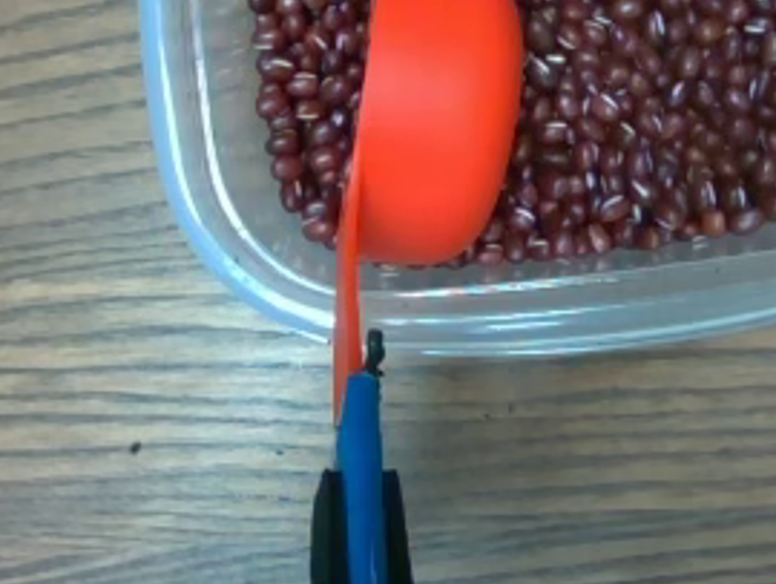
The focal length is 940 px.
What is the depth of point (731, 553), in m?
0.232
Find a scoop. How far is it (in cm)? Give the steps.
Location: (446, 41)
Endpoints: (352, 179), (494, 200)
Size in the image = sqrt((494 - 352)^2 + (200 - 179)^2) = 144 px
Real size: about 2.7 cm
Distance from the camera = focal length * real size / size in the image = 940 * 2.7 / 144 = 17.6 cm
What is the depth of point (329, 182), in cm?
20.0
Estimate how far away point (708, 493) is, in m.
0.233
